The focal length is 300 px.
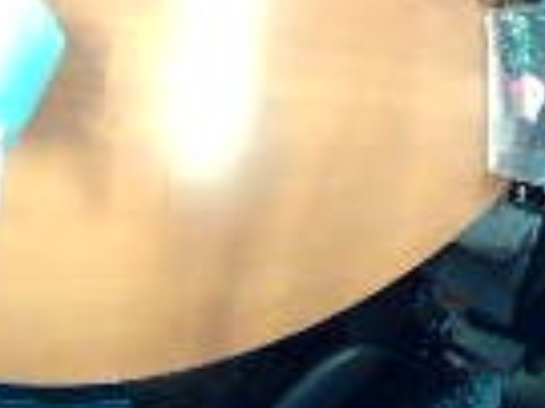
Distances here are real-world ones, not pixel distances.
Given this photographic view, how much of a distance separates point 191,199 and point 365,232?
10.90 inches

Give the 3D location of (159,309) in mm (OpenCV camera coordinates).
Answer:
(-114, 118, 321)

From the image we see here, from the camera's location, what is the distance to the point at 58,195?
225 millimetres

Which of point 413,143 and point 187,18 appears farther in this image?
point 413,143

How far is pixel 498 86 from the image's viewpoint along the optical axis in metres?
0.589

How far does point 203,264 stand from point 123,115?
17.6 centimetres

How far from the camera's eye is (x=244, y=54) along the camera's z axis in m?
0.261

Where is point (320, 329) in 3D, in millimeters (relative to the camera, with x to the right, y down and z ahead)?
(250, 660, 1622)

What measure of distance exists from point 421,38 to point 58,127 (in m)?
0.501

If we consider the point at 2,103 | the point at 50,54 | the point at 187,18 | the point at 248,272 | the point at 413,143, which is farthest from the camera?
the point at 413,143

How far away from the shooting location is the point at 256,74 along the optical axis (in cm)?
27.6

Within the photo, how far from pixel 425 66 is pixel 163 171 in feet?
1.405

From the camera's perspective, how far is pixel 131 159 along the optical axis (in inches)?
9.65

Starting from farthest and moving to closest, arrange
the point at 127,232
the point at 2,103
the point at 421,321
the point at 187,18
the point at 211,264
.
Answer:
1. the point at 421,321
2. the point at 211,264
3. the point at 127,232
4. the point at 187,18
5. the point at 2,103

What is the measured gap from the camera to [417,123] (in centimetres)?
45.6

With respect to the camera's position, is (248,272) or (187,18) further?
(248,272)

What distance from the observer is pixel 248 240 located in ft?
1.136

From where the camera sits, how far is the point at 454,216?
2.143 feet

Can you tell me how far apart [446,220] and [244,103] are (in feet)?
1.798

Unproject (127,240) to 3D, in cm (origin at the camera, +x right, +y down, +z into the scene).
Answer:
(-13.1, 4.1, 27.3)

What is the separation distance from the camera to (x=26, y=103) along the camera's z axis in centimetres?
13.1

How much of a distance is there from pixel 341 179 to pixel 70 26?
1.131 feet

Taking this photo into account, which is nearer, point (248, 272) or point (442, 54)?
point (248, 272)
